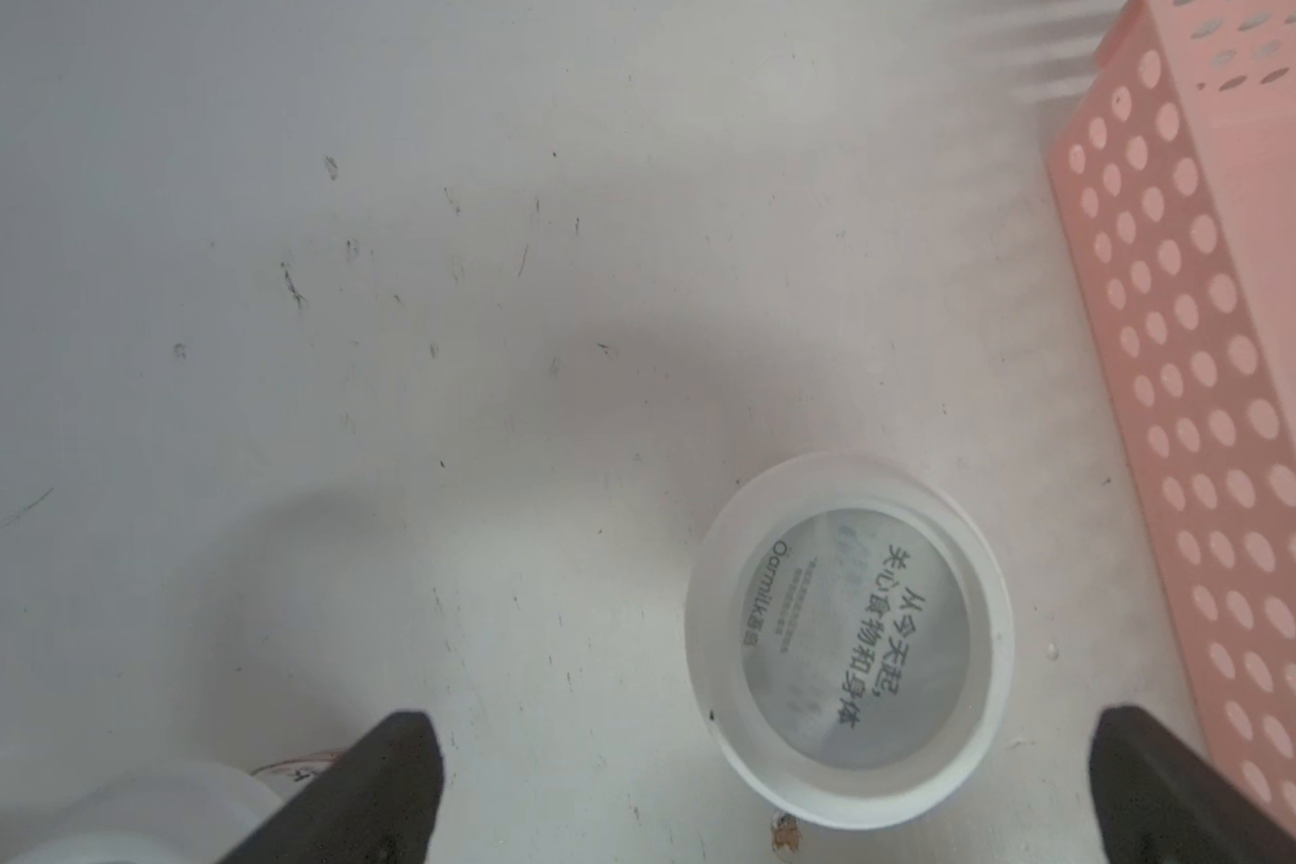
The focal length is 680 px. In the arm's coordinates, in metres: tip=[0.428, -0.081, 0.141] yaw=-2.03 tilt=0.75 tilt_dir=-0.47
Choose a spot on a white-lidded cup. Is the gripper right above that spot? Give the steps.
White-lidded cup: at (849, 637)
Going straight down, the gripper lands at: (724, 659)
Error right in the image ≈ 0.027 m
Error up in the image ≈ 0.003 m
Image right, in the arm's axes = (cos(yaw), sin(yaw)) = (cos(-2.03), sin(-2.03)) = (-0.443, -0.896)
Image up, in the arm's axes = (-sin(yaw), cos(yaw)) = (0.896, -0.443)
Move = error right × image right + error up × image up = 0.027 × (-0.443, -0.896) + 0.003 × (0.896, -0.443) = (-0.009, -0.026) m
Goal = tip + move = (0.428, -0.081) + (-0.009, -0.026) = (0.419, -0.107) m
Distance to move = √((-0.009)² + (-0.026)²) = 0.028 m
Lined up (within 0.02 m)? 0.028 ≥ 0.02, so no
